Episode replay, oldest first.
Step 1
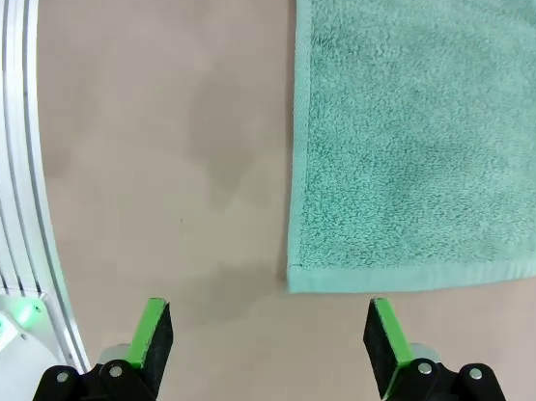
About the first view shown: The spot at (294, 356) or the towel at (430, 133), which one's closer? Pretty sure it's the towel at (430, 133).
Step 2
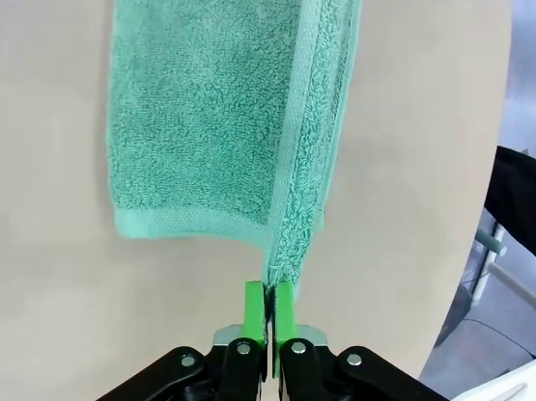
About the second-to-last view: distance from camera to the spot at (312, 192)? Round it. That's 7 inches.
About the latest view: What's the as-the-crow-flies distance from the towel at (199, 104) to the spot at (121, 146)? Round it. Roughly 2 inches.
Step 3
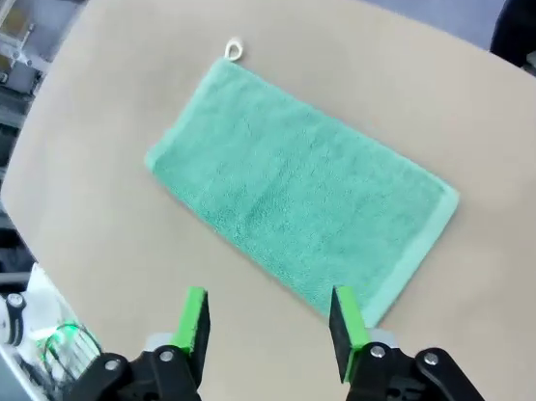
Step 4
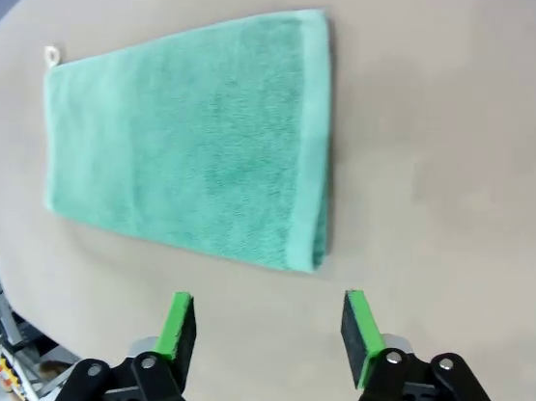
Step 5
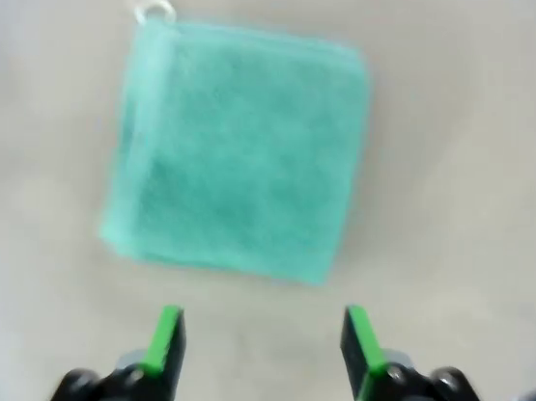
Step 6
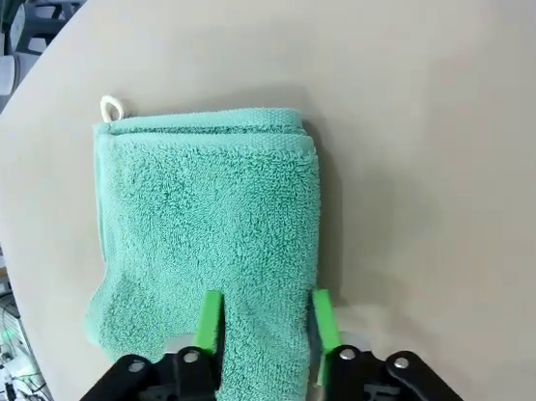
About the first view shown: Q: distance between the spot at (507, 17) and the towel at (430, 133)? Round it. It's about 4 inches.
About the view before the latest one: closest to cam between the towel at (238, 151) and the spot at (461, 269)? Closer: the towel at (238, 151)
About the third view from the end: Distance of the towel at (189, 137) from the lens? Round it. I'd estimate 11 inches.
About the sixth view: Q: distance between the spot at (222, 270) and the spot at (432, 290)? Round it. ~4 inches
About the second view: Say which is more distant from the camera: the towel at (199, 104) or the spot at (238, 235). The spot at (238, 235) lies farther out.
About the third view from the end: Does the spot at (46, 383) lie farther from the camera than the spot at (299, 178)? yep
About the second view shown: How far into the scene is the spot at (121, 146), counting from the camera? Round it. That's 8 inches.
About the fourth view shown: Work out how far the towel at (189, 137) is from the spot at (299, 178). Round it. 4 inches
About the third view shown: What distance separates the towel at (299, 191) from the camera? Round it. Around 15 inches.
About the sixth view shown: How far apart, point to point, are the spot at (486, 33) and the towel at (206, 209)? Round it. They're about 6 inches apart.
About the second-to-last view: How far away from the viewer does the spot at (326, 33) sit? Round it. Approximately 9 inches.
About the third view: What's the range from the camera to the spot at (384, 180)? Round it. Looks like 13 inches.
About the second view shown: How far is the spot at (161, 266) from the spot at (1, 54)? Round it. It comes to 8 inches.
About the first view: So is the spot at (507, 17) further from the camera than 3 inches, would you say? yep
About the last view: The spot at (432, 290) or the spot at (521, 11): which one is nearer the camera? The spot at (521, 11) is in front.
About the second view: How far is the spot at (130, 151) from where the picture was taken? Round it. Around 9 inches.
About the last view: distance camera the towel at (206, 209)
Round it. 6 inches from the camera.
